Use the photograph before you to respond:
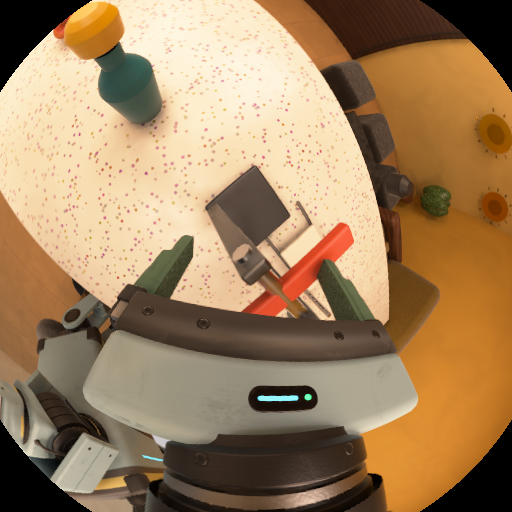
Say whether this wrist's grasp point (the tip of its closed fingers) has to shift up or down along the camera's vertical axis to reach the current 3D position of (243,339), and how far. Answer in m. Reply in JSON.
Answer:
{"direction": "down", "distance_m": 0.025}

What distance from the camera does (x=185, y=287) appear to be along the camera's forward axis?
0.36 metres

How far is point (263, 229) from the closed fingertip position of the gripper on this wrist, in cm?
20.9

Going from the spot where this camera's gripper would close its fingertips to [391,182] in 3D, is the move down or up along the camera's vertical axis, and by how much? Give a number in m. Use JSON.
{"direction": "up", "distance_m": 0.082}

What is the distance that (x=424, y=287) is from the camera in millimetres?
938

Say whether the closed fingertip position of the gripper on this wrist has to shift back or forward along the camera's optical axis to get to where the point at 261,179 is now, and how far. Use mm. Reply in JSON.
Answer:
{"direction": "forward", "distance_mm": 157}

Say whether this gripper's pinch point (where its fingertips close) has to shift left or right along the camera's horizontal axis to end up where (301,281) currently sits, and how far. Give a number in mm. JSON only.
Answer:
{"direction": "right", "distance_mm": 38}

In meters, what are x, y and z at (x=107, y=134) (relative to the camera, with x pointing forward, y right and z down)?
(0.185, -0.248, -0.203)

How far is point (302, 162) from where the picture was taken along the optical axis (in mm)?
332

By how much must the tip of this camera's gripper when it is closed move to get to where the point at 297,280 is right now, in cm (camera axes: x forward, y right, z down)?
(0.3, 3.4, 2.0)

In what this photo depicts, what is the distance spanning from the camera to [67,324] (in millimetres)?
340

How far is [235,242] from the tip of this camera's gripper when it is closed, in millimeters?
24

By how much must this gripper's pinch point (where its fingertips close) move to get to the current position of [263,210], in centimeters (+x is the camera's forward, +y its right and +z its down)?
(18.5, 1.2, -8.7)

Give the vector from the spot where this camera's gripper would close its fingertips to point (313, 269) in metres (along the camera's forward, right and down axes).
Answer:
(0.005, 0.049, 0.011)

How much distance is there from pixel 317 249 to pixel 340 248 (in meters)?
0.03

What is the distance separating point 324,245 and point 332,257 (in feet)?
0.05

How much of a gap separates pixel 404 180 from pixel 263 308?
0.20 metres

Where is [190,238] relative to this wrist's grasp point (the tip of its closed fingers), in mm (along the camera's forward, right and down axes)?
(-15, -54, -15)

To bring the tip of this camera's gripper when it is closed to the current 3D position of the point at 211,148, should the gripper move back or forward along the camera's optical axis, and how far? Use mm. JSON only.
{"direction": "forward", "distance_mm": 114}

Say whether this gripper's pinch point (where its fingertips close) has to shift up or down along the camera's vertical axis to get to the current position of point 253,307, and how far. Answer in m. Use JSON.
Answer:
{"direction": "down", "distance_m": 0.044}
